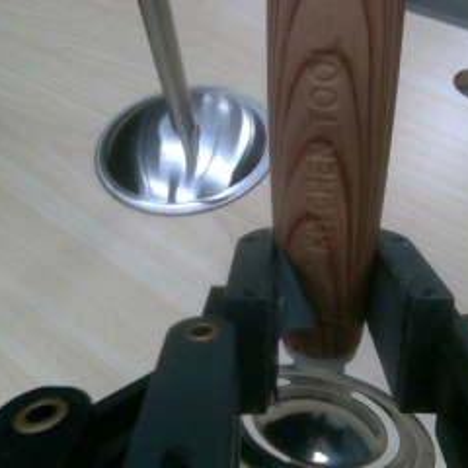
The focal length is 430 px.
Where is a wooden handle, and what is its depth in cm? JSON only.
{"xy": [332, 36], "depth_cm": 7.2}
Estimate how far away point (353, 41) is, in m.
0.072
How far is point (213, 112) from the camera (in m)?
0.354
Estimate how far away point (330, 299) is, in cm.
9.4
